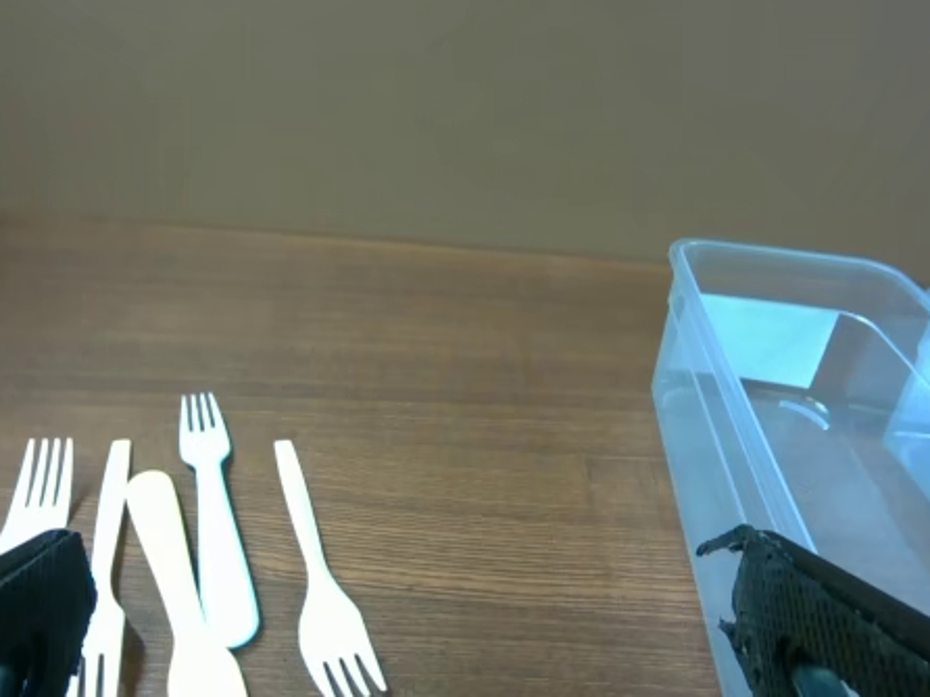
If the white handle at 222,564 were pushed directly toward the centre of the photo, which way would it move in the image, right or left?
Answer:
Right
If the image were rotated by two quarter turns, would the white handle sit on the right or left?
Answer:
Right
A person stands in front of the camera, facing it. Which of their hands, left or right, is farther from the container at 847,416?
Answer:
Right
